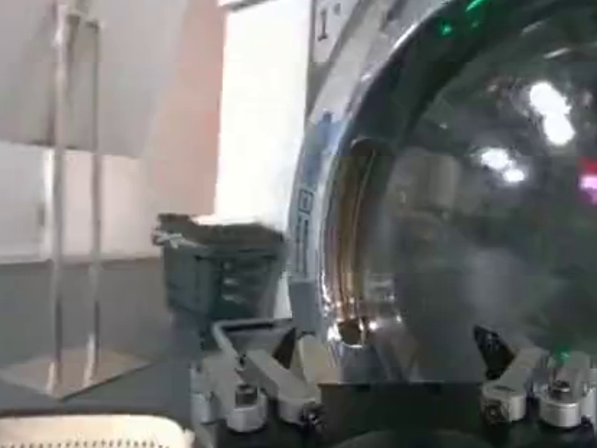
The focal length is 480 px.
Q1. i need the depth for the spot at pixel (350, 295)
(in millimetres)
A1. roughly 487 millimetres

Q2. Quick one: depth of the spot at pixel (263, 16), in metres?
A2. roughly 1.969 metres

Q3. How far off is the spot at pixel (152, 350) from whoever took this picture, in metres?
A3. roughly 1.601 metres

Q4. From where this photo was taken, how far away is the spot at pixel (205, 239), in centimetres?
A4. roughly 166.2 centimetres

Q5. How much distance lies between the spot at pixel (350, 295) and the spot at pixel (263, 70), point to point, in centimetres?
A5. roughly 166.8 centimetres

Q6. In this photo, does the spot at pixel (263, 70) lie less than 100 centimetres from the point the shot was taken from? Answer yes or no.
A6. no

